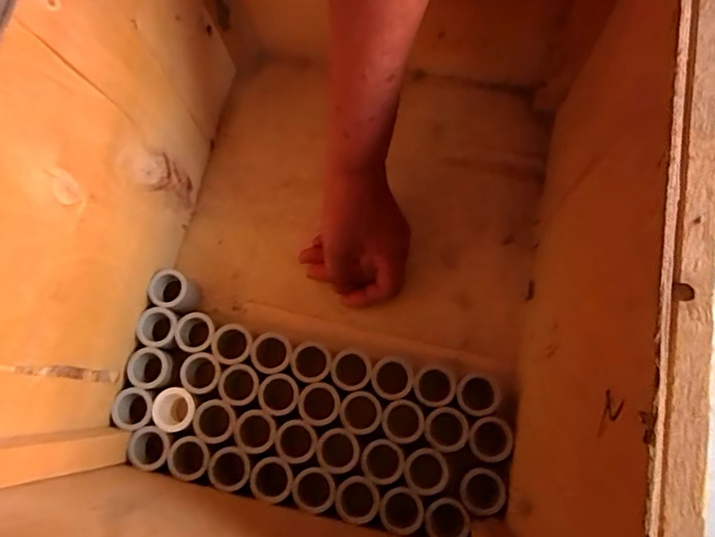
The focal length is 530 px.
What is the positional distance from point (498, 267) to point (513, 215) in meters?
0.051

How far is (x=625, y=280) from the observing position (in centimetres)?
23.7

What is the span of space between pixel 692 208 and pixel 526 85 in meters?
0.315

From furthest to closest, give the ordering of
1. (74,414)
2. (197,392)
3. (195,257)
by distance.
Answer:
(195,257)
(197,392)
(74,414)

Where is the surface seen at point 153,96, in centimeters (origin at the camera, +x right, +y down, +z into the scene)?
(-15.0, -12.6, 38.9)

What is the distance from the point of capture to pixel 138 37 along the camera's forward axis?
1.166ft

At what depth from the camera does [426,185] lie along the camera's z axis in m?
0.487

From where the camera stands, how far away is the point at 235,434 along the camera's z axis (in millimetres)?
403

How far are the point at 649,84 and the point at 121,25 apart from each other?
0.307 meters

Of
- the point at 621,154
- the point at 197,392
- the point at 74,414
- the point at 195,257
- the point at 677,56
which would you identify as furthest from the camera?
the point at 195,257

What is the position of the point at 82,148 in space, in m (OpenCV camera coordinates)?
(-0.169, -0.074, 0.327)

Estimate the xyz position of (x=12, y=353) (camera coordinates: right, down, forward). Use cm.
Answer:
(-19.3, 4.8, 29.6)

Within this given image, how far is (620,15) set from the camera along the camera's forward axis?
32.9 cm

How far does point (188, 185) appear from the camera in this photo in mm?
474

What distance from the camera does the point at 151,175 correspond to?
1.358ft

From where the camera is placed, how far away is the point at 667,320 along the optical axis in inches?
7.75

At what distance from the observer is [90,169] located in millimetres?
339

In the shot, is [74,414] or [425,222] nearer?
[74,414]

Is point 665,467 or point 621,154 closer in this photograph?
point 665,467

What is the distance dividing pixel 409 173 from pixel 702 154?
29.4 cm

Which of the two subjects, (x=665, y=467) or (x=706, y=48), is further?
(x=706, y=48)

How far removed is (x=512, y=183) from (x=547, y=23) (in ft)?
0.431

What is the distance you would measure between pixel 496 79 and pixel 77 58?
0.353 meters
